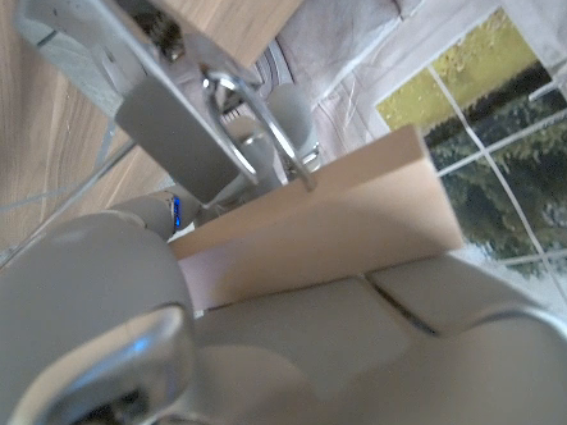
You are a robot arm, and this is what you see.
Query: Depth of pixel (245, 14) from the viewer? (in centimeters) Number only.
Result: 39.3
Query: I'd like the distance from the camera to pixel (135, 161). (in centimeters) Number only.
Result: 57.3
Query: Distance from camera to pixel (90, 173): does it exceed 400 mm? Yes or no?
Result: yes
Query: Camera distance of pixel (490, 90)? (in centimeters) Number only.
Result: 39.3
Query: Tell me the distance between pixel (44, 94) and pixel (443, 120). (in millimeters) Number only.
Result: 492
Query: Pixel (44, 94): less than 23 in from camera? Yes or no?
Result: yes
